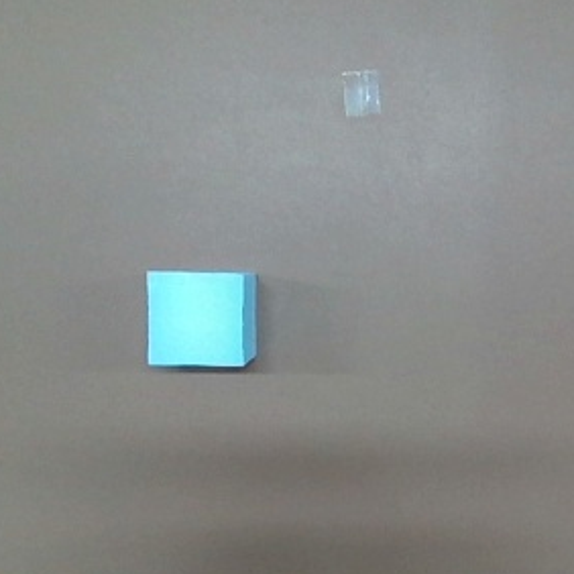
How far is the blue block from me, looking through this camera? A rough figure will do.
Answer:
518 millimetres
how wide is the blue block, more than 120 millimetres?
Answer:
no
